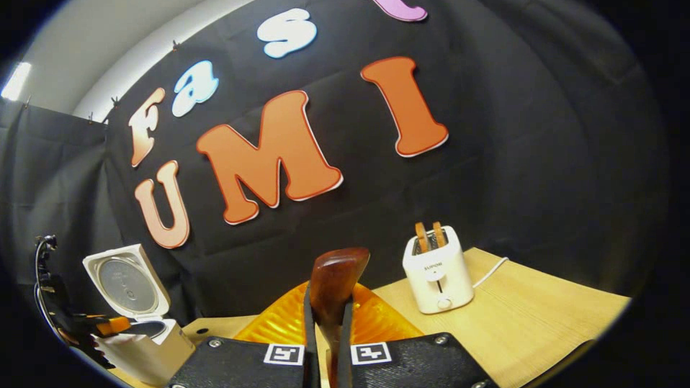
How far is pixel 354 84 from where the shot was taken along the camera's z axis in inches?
21.58

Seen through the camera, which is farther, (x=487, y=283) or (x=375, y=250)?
(x=375, y=250)

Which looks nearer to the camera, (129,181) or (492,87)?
(492,87)

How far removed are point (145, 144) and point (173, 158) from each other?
7.80 inches

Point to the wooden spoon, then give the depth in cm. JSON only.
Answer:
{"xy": [335, 289], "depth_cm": 10.4}

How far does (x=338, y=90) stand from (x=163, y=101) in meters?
0.66

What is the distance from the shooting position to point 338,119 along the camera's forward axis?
56.1 cm

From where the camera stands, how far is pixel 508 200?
21.93 inches

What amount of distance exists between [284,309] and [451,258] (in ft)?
1.22

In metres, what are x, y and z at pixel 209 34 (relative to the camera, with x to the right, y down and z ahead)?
(-0.512, -0.698, 0.569)

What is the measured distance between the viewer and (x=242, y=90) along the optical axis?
57.2 centimetres

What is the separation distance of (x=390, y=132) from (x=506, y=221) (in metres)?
0.46

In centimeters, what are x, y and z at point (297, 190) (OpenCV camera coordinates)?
(-12.0, -1.0, 58.2)

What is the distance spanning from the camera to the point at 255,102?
0.57m

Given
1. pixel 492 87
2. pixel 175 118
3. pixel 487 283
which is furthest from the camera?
pixel 175 118

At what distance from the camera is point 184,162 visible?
0.60 meters

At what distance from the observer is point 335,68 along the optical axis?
1.789ft

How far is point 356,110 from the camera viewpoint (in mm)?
557
